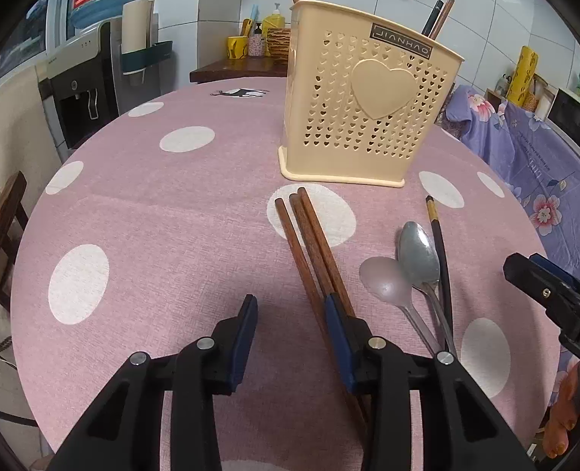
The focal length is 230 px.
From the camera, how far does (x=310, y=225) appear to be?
16.9 centimetres

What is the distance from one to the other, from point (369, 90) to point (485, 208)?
24.4 centimetres

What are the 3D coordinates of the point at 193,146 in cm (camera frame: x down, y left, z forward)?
(-10.2, 10.9, 23.5)

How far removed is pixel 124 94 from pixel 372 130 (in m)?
0.733

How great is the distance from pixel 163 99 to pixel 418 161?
1.541 ft

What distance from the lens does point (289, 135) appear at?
0.181 metres

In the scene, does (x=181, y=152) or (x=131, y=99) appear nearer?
(x=181, y=152)

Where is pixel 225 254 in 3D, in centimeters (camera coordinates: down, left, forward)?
(1.2, 4.3, 15.0)

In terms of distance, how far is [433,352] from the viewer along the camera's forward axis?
4.49 inches

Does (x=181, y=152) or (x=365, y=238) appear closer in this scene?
(x=365, y=238)

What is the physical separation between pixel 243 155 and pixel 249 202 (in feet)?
0.240

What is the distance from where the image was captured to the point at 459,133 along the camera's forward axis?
558 mm

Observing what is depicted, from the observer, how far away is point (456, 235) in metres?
0.191

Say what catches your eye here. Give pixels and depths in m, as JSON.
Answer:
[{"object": "brown chopsticks", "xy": [310, 244], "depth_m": 0.157}, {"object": "counter", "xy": [148, 221], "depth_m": 0.160}]

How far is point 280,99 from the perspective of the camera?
1.186 ft

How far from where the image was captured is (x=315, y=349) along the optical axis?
0.117 meters

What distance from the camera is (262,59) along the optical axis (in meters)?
0.723

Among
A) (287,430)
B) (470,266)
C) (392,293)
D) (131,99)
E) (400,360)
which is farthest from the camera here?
(131,99)
